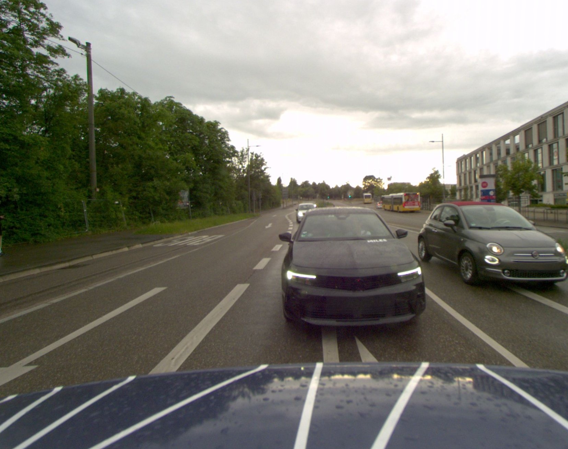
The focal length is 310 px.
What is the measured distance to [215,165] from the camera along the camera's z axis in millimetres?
38329

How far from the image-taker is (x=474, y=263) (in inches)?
202

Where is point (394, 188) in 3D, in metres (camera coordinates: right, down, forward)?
(25.73, -8.37, 68.42)

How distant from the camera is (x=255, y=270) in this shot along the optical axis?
8321 mm

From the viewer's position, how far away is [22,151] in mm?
14175

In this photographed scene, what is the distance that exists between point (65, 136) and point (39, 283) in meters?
13.1

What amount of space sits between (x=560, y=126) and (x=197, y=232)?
53.6 m

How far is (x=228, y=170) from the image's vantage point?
5006 centimetres

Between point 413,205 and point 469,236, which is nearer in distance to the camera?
point 469,236

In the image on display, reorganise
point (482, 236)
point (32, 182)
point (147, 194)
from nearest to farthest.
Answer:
point (482, 236)
point (32, 182)
point (147, 194)

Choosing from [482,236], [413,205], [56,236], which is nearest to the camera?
[482,236]

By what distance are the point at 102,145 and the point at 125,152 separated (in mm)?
1956

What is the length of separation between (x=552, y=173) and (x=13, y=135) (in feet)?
196

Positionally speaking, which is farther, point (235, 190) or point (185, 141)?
point (235, 190)

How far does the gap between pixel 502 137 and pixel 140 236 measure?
2739 inches

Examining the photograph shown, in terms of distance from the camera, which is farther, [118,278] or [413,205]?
[413,205]

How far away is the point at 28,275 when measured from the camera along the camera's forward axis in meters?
9.32

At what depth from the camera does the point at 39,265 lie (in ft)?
34.0

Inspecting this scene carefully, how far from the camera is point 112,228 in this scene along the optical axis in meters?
21.2

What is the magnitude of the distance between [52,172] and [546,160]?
59.9 meters

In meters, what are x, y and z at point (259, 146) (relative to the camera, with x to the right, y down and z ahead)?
(-2.86, -10.62, 42.27)

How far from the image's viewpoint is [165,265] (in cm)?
1006

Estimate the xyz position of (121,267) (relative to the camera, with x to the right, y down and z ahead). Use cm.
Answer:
(-481, 126, 1029)
